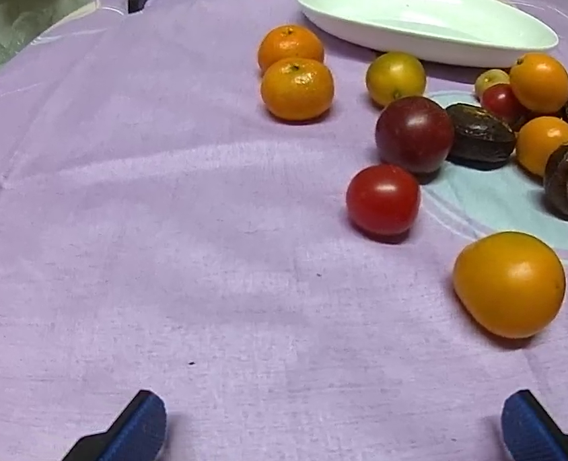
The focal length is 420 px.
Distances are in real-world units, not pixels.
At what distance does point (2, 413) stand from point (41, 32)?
55.60 inches

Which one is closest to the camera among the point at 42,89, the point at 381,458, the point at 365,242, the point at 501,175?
the point at 381,458

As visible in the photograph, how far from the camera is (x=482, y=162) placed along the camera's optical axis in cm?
20.7

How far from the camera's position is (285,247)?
0.548ft

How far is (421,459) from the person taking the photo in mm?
103

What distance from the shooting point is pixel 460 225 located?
0.173m

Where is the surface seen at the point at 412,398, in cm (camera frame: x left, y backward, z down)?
(-4.0, -11.8, 5.2)

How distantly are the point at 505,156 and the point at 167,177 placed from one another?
178 millimetres

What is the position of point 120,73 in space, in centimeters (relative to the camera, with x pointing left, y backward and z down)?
(13.8, -30.8, -13.2)

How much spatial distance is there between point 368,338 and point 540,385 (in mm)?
64

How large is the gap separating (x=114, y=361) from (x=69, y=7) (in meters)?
1.363

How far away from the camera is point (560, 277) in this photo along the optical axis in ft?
0.381

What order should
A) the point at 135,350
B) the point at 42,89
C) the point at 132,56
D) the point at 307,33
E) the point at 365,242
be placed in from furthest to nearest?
the point at 132,56
the point at 42,89
the point at 307,33
the point at 365,242
the point at 135,350

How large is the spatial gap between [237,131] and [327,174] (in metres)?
0.065

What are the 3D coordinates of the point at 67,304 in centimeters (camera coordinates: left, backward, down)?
(9.0, -15.2, 2.8)

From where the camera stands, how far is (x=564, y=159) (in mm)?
161

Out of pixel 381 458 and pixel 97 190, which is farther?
pixel 97 190

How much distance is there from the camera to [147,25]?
401 mm

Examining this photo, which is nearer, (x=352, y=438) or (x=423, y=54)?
(x=352, y=438)

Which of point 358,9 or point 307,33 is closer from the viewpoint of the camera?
point 307,33

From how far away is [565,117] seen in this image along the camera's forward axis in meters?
0.208

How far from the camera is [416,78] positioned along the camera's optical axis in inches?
9.10

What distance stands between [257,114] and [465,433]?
8.05 inches
